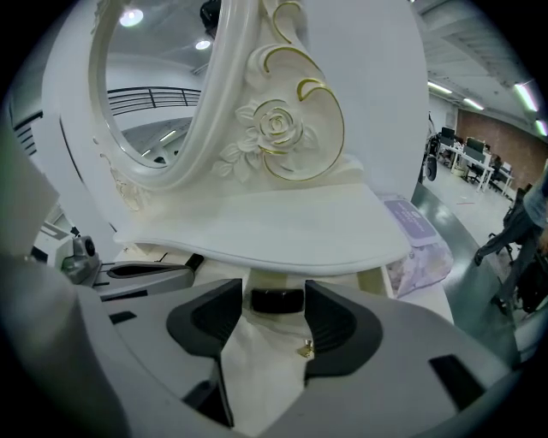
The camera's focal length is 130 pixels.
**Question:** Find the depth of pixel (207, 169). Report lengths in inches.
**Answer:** 8

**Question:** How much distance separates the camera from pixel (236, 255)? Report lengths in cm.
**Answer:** 13

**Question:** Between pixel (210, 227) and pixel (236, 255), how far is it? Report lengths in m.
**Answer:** 0.08

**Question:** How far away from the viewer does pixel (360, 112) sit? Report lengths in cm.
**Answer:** 13

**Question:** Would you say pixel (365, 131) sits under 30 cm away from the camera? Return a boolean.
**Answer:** True

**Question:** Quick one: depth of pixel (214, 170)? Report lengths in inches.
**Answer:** 8

